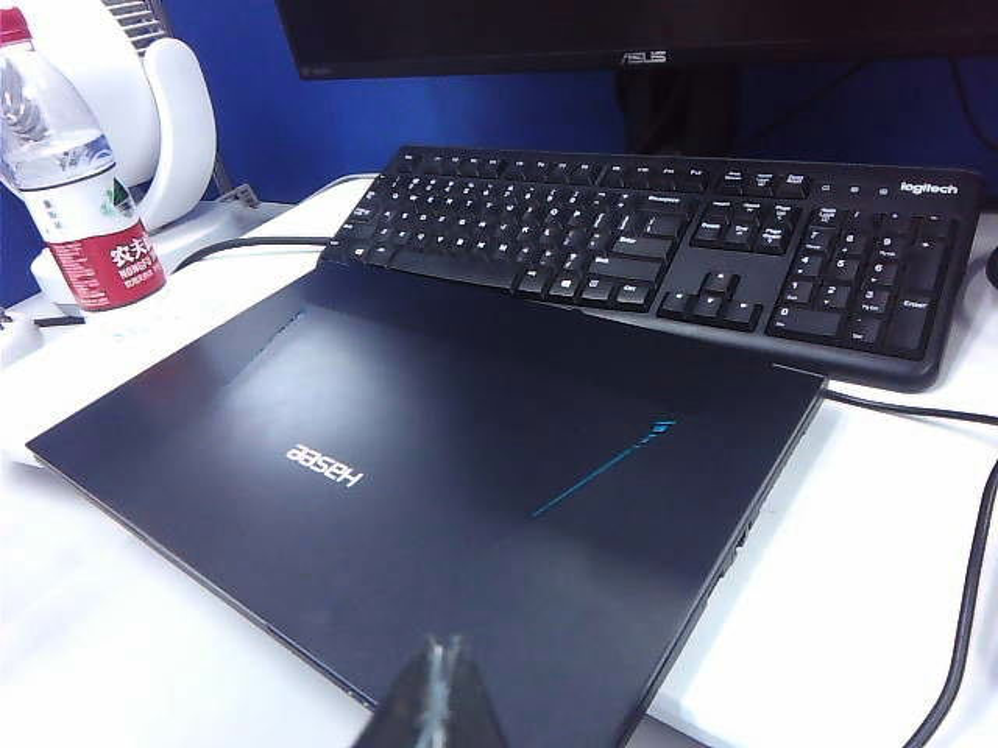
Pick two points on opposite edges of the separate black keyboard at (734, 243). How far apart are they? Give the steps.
Real size ≈ 43.5 cm
Edge pixels: (378, 178), (959, 285)
Apparent size = √((959 − 378)² + (285 − 178)²) = 591 px
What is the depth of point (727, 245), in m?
0.436
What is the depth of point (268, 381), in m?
0.407
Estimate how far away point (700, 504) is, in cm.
28.7
